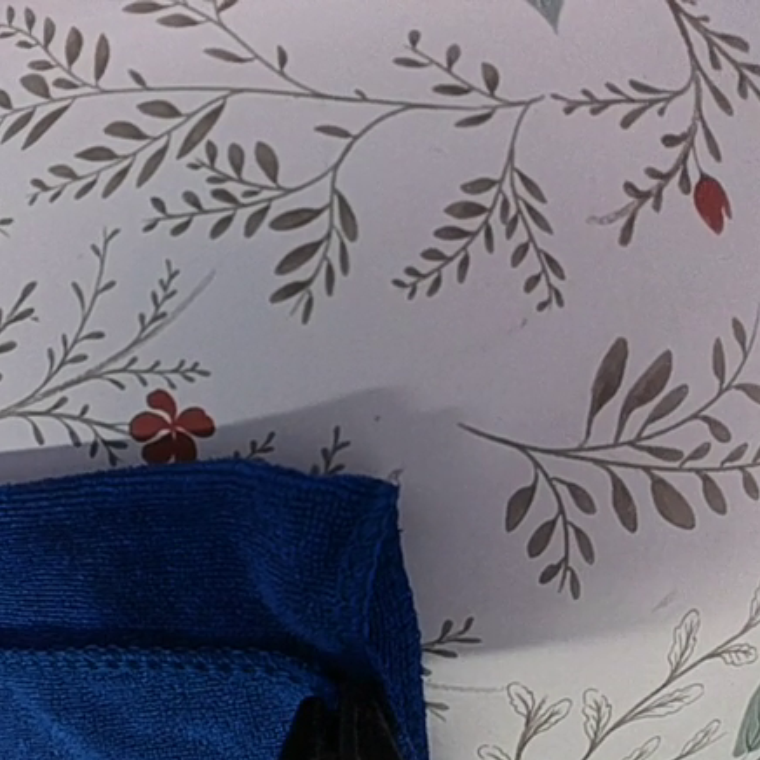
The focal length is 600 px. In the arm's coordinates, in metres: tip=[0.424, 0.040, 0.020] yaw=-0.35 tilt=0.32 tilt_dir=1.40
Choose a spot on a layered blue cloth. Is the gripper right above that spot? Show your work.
Layered blue cloth: at (77, 654)
Going straight down, the gripper lands at: (341, 688)
Gap right in the image ≈ -0.053 m
Gap up in the image ≈ 0.003 m
Image right, in the arm's axes = (cos(yaw), sin(yaw)) = (cos(-0.35), sin(-0.35)) = (0.939, -0.343)
Image up, in the arm's axes = (-sin(yaw), cos(yaw)) = (0.343, 0.939)
Move = gap right * image right + gap up * image up = -0.053 * (0.939, -0.343) + 0.003 * (0.343, 0.939) = (-0.049, 0.021) m
Goal = tip + move = (0.424, 0.040) + (-0.049, 0.021) = (0.375, 0.061) m
Length of the move = sqrt((-0.049)^2 + 0.021^2) = 0.053 m
Lined up (within 0.02 m)? 0.053 >= 0.02, so no
